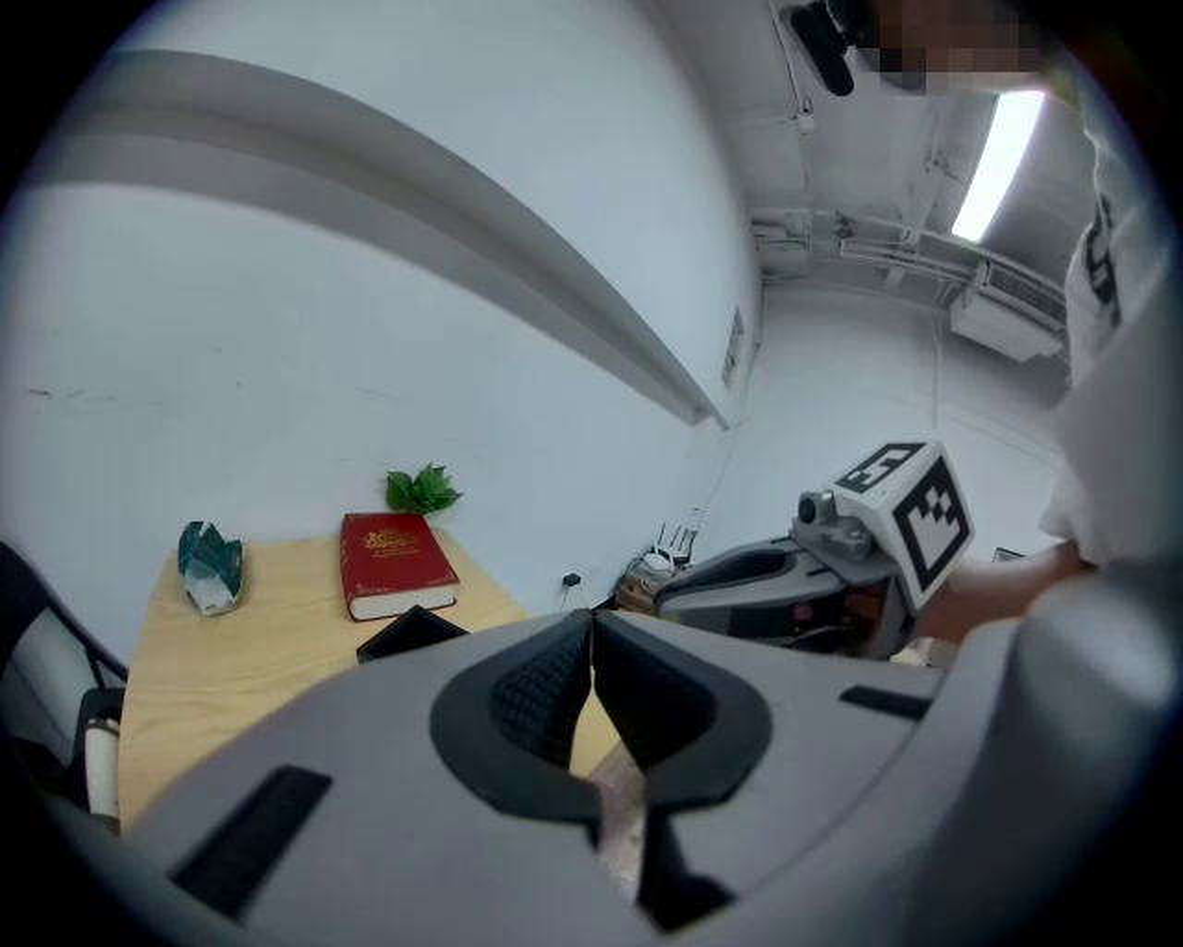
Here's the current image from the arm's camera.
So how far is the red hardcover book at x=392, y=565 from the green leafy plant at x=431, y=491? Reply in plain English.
The actual distance between the red hardcover book at x=392, y=565 and the green leafy plant at x=431, y=491 is close to 23.8 centimeters.
